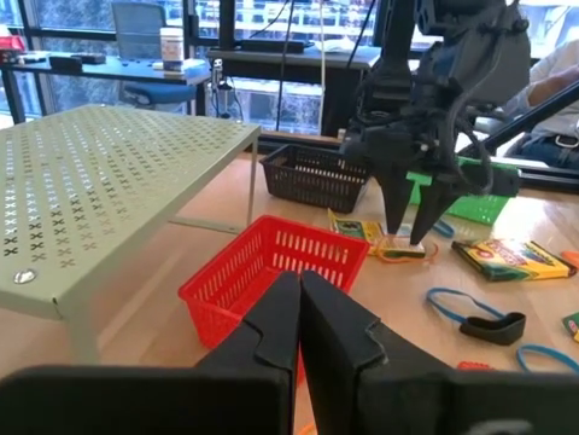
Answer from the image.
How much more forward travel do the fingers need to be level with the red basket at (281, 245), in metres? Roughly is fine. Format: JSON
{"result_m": 0.28}
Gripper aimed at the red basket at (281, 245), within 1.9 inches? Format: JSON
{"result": false}
